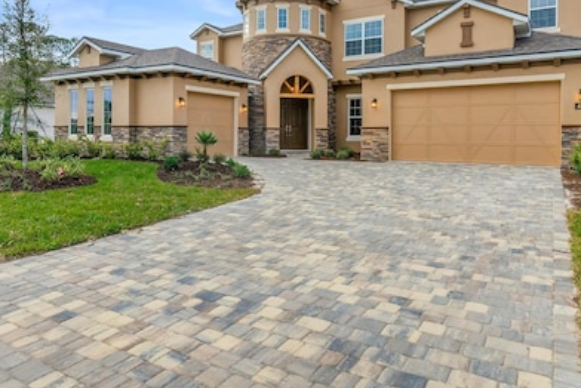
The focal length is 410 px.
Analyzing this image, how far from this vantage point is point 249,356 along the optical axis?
2.92 m

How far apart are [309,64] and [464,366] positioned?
1664 cm

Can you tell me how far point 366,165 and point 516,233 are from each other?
850cm

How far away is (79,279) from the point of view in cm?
436

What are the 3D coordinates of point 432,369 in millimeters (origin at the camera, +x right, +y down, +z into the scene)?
(908, 1099, 2740)

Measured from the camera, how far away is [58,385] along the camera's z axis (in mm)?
2641

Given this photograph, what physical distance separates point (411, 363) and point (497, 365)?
562 millimetres

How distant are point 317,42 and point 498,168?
10.6 metres

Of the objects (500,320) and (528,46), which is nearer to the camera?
(500,320)

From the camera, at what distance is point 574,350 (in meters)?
2.94

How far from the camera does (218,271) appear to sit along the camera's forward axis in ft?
14.8

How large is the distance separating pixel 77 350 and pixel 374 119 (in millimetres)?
13484

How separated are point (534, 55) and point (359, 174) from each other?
6.41 metres

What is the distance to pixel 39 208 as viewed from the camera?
23.4 feet

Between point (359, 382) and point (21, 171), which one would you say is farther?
point (21, 171)

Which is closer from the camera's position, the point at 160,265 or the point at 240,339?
the point at 240,339

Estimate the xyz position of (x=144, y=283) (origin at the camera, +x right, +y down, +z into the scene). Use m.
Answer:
(-1.43, 0.85, 4.22)

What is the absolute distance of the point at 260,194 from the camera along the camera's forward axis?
8939 millimetres

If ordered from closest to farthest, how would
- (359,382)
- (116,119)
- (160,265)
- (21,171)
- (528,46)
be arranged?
(359,382), (160,265), (21,171), (528,46), (116,119)

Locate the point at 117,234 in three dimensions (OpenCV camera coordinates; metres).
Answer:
(-2.46, 0.54, 6.03)

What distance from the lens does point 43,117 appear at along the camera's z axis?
26.3 meters

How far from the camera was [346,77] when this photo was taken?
19.0 metres

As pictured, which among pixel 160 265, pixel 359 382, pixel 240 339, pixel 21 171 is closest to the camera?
pixel 359 382
